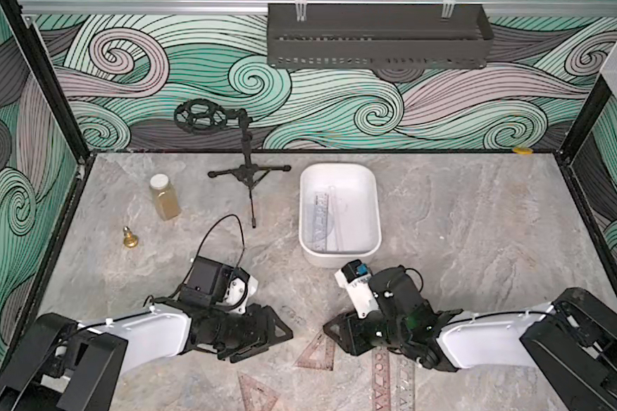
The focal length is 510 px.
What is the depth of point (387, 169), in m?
1.21
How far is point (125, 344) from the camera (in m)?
0.50
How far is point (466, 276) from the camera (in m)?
1.02
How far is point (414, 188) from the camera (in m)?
1.17
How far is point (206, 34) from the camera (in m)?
1.04
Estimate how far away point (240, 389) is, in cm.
87.0
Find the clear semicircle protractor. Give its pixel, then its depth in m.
(322, 218), 1.107 m
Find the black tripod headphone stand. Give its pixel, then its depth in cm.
(203, 117), 97.0 cm
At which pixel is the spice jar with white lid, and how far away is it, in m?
(167, 207), 1.087 m
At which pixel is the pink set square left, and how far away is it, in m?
(259, 402), 0.856 m
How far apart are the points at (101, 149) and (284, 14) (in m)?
0.60
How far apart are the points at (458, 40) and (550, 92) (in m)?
0.34
